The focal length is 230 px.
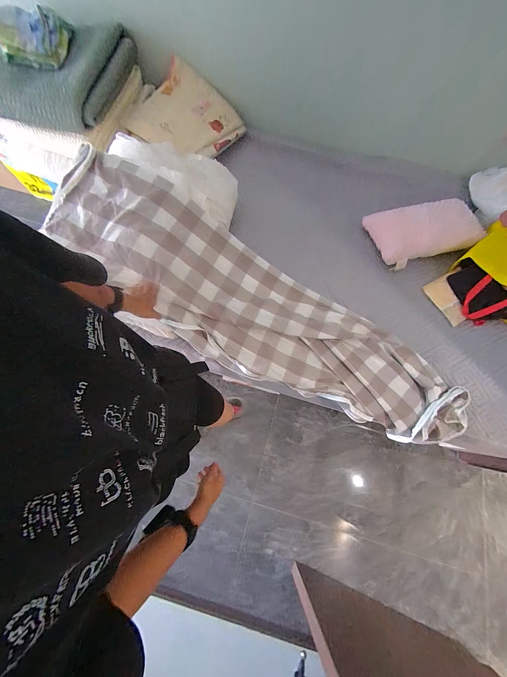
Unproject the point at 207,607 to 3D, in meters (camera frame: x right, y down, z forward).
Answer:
(-0.210, 1.215, 1.060)

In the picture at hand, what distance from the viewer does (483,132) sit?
916 millimetres

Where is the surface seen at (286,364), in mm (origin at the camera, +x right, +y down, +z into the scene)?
(122, 96, 860)

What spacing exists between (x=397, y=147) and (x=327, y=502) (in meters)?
1.738

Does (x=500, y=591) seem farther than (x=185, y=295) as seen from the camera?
Yes

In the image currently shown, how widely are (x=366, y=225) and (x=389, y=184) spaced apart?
34.9cm

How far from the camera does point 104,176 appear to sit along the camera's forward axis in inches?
29.44

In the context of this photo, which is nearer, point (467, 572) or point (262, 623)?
point (262, 623)

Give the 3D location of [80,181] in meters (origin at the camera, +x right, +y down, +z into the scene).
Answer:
(-0.552, -0.502, 0.749)

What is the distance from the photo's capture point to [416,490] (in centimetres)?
124.0

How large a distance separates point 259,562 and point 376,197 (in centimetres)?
194.4

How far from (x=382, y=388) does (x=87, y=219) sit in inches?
44.96

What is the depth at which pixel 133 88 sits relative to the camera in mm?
1147

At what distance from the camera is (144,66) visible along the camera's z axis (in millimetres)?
1148

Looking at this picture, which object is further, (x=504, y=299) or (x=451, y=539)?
(x=451, y=539)

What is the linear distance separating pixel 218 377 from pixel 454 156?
1.522 meters

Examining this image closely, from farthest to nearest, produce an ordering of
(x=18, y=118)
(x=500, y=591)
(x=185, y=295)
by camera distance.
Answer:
(x=500, y=591), (x=18, y=118), (x=185, y=295)

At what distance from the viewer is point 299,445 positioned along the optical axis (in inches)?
51.79

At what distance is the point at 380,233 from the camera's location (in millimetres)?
1017

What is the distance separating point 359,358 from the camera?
868 mm

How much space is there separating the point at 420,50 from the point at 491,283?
79.8cm

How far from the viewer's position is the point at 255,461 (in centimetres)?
127.1

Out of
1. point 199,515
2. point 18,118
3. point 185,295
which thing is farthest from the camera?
point 18,118
